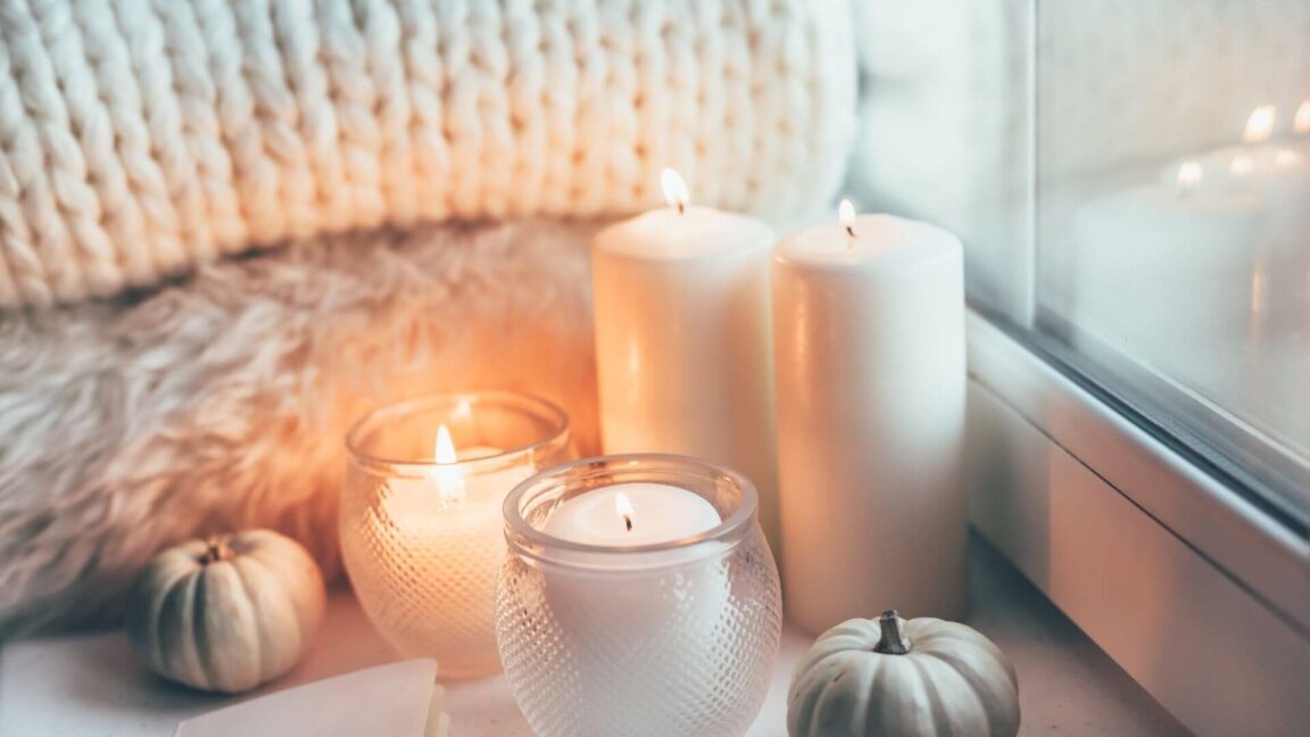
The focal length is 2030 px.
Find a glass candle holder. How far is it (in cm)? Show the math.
Location: (439, 515)
Edges: (407, 654), (471, 395)
Apparent size = sqrt((471 - 407)^2 + (654 - 395)^2) = 267 px
Real size ≈ 9.9 cm
Depth = focal length * real size / apparent size = 2030 * 9.9 / 267 = 75.3 cm
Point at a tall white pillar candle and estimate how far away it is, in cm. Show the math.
Location: (871, 419)
Edges: (868, 217), (871, 615)
Apparent size = sqrt((871 - 868)^2 + (615 - 217)^2) = 398 px
Real size ≈ 14.5 cm
Depth = focal length * real size / apparent size = 2030 * 14.5 / 398 = 74.0 cm
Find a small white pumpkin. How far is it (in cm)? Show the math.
Location: (225, 611)
Edges: (129, 635), (322, 585)
Apparent size = sqrt((322 - 129)^2 + (635 - 585)^2) = 199 px
Real size ≈ 7.4 cm
Depth = focal length * real size / apparent size = 2030 * 7.4 / 199 = 75.5 cm
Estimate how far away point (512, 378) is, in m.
0.824
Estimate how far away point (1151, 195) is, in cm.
69.1
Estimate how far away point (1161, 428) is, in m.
0.683
